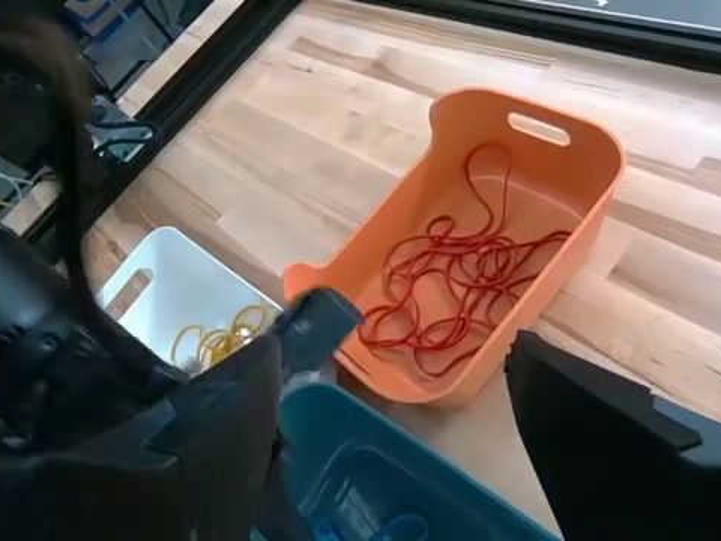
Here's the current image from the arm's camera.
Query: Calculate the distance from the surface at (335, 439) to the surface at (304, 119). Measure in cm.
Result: About 34.9 centimeters apart.
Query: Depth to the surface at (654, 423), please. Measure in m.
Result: It's roughly 0.066 meters from the lens.
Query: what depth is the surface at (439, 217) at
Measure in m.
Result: The depth is 0.396 meters.
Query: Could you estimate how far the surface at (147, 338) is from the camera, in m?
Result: About 0.438 meters.
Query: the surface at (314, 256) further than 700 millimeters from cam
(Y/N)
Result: N
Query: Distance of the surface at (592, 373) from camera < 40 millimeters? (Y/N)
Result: N
